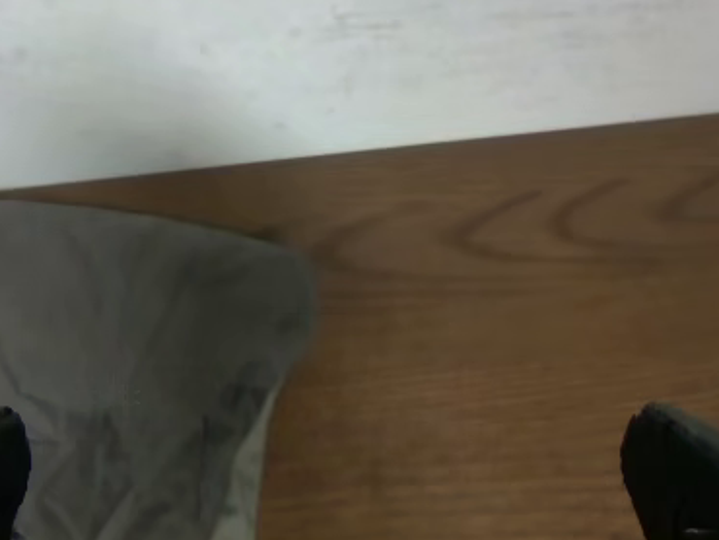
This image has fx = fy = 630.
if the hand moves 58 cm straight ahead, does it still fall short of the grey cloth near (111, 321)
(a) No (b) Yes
(a)
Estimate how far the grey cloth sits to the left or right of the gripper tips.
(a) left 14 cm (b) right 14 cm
(a)
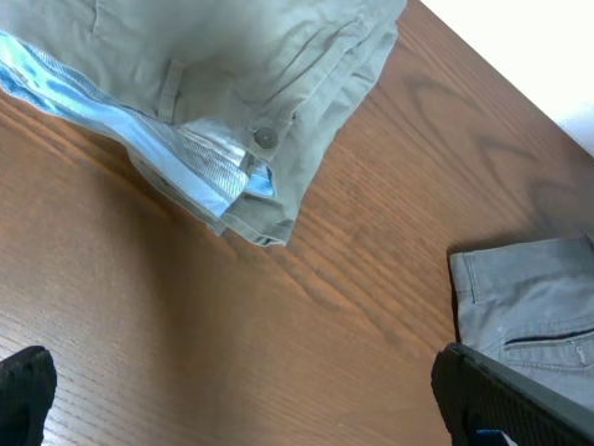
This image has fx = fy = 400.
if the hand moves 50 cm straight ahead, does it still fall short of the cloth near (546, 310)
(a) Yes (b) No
(b)
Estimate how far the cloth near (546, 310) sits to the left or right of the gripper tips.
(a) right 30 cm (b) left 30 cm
(a)
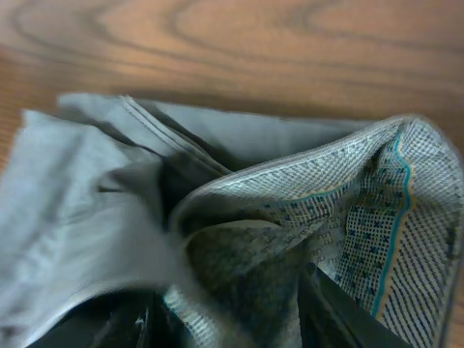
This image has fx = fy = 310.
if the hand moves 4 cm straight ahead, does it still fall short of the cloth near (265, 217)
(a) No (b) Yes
(b)
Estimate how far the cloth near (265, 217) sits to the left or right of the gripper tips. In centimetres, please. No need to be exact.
right 2 cm
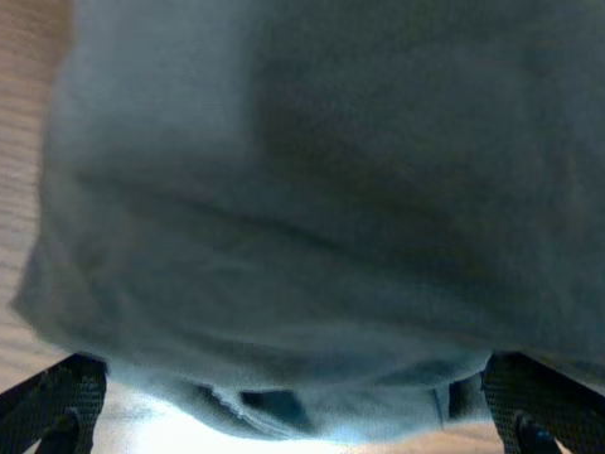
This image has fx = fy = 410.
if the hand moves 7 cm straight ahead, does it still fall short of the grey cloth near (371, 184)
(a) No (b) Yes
(a)
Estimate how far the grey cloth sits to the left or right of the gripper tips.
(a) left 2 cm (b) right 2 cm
(b)
